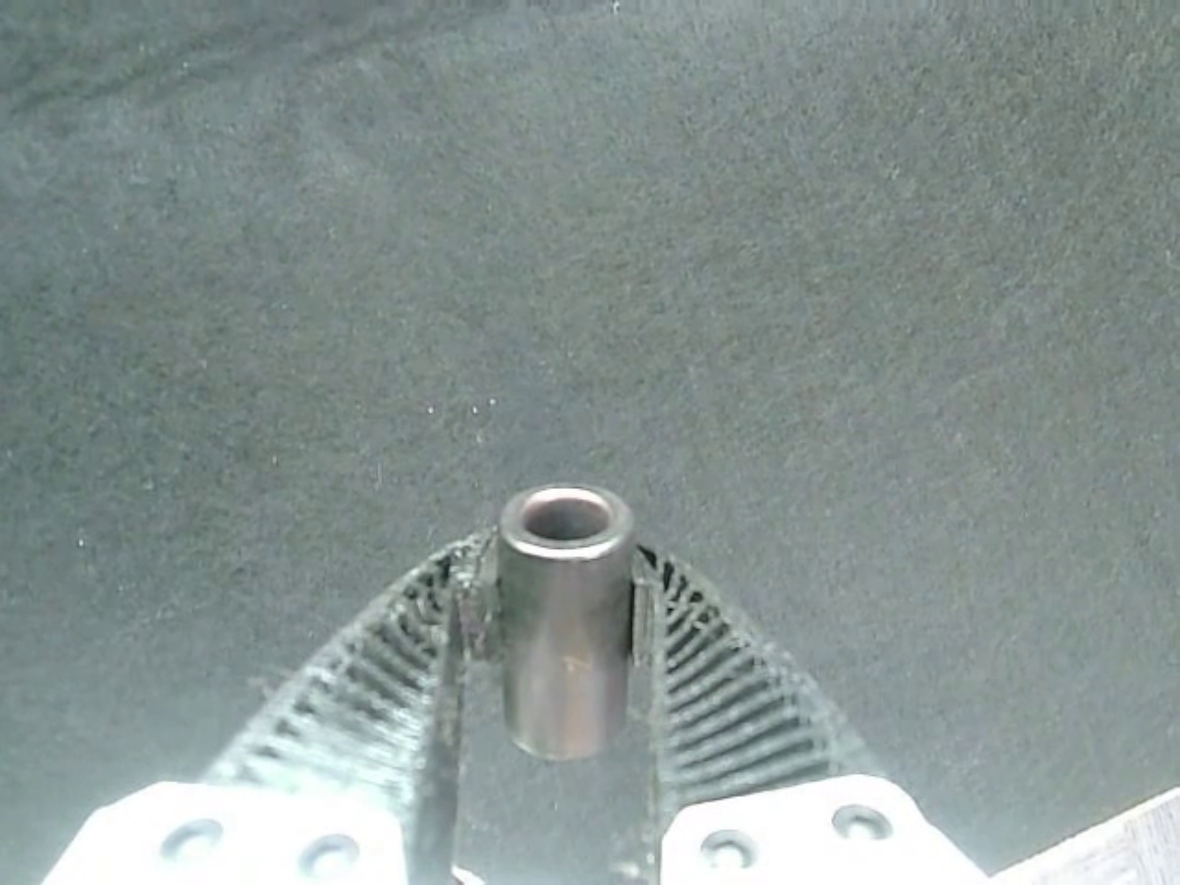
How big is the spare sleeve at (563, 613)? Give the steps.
Real size ~ 4.2 cm
Edges: (559, 760), (568, 487)
Apparent size = sqrt((568 - 559)**2 + (760 - 487)**2) = 273 px
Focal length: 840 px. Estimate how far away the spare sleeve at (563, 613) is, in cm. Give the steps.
Depth = focal length * real size / apparent size = 840 * 4.2 / 273 = 12.9 cm
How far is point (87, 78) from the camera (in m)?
0.220
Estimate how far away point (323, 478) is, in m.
0.235
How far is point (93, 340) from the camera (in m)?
0.223
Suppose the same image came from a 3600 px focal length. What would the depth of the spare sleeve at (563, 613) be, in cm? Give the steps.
Depth = focal length * real size / apparent size = 3600 * 4.2 / 273 = 55.4 cm
